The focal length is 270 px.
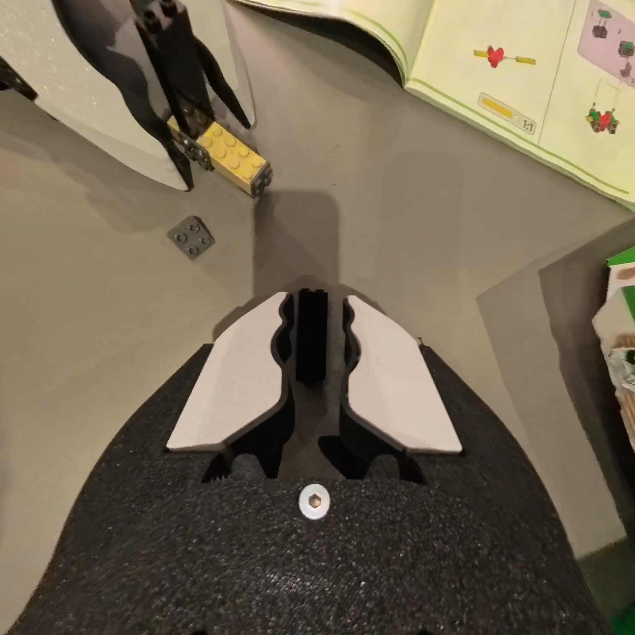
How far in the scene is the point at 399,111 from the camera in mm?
168

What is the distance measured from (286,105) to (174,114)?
6.7 centimetres

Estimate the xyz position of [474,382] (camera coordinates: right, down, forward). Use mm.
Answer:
(101, 42, 171)

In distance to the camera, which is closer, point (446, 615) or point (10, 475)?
point (446, 615)

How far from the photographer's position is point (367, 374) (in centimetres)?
8.2

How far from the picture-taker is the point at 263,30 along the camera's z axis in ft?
0.503

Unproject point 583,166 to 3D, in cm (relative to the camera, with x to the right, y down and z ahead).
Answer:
(19.0, -10.7, 19.0)

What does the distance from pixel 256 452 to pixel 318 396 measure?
8.5 cm

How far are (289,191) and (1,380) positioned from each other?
0.168 m

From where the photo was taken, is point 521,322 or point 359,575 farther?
point 521,322

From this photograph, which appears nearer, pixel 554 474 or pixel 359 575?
pixel 359 575

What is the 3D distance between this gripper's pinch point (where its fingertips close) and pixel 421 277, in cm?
7.1

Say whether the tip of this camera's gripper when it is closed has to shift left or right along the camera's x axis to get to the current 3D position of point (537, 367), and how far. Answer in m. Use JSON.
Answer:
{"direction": "right", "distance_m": 0.149}

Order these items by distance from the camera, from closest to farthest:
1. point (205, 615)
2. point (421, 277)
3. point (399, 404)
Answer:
point (205, 615) < point (399, 404) < point (421, 277)

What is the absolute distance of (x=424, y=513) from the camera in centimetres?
4.8

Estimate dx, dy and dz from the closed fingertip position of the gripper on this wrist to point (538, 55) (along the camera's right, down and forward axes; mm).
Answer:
(155, -174, 43)

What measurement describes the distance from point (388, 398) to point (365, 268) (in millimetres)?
101

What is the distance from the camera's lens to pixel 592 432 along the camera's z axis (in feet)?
0.614

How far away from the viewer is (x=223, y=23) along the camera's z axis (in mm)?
112

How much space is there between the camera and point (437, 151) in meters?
0.172

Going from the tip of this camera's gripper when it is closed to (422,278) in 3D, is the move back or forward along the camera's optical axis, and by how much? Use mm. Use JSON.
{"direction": "forward", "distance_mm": 24}

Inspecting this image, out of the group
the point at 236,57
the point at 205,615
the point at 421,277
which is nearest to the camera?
the point at 205,615

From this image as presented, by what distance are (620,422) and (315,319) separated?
0.237m

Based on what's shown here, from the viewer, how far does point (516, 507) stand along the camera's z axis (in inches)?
2.07

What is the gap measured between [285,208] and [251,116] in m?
0.048

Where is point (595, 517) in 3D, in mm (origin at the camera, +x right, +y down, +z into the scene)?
(193, 139, 185)

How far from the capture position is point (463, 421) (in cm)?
6.8
